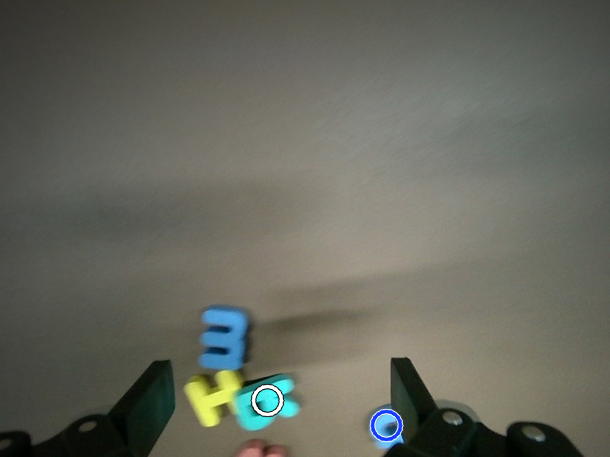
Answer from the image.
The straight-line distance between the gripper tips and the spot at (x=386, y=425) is 11.2 centimeters.
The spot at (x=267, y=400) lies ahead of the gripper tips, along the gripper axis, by 5.1 centimeters.
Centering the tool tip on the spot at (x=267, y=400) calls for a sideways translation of 1.3 centimeters left.
